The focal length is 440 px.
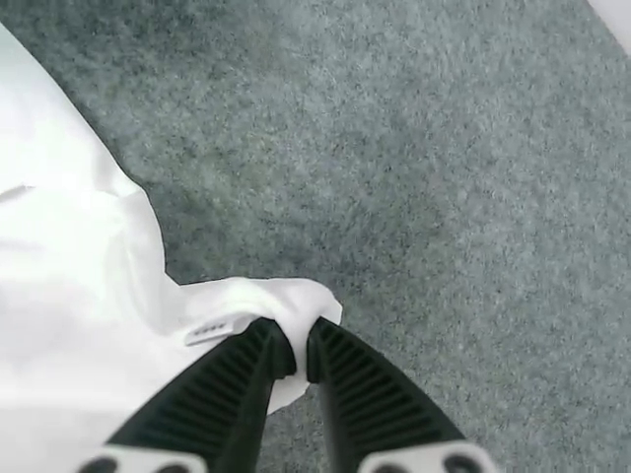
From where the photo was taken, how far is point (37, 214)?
160mm

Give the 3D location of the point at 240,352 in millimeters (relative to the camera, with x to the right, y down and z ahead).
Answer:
(-20, 27, 106)

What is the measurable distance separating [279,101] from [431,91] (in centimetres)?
9.5

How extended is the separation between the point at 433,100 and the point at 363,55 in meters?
0.051

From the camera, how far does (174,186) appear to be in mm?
209

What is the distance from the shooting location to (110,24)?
19.4 cm

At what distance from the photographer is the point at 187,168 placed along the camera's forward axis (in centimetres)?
21.1

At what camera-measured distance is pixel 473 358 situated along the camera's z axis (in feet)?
0.967

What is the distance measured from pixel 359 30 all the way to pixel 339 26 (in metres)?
0.012

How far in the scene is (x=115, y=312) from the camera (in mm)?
160

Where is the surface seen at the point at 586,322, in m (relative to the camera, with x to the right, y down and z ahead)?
(0.199, 0.065, 0.340)

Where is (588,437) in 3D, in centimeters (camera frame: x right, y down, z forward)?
(20.8, 15.9, 35.2)

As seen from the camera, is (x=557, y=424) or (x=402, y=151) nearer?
(x=402, y=151)

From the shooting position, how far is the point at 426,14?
10.19 inches

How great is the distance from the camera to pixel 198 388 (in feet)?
0.303

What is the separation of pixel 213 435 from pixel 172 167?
15.2cm

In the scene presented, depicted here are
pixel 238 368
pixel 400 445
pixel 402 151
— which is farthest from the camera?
pixel 402 151

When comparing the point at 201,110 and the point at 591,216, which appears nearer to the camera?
the point at 201,110

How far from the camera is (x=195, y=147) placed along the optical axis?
0.696 ft

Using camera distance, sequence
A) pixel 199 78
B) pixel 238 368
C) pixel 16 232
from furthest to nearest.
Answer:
pixel 199 78
pixel 16 232
pixel 238 368

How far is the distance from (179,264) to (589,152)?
296 millimetres

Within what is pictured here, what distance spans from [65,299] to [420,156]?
19.6 cm

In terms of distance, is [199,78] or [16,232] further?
[199,78]
